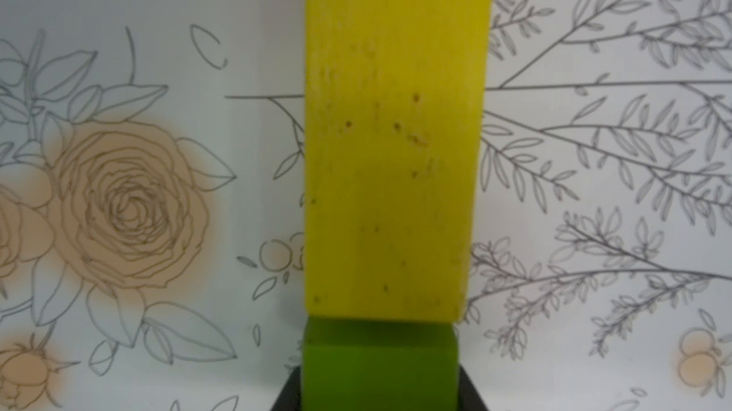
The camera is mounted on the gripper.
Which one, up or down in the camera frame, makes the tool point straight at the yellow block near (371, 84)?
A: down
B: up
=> B
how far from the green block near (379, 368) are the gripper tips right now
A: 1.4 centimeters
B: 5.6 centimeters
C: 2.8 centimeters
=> C
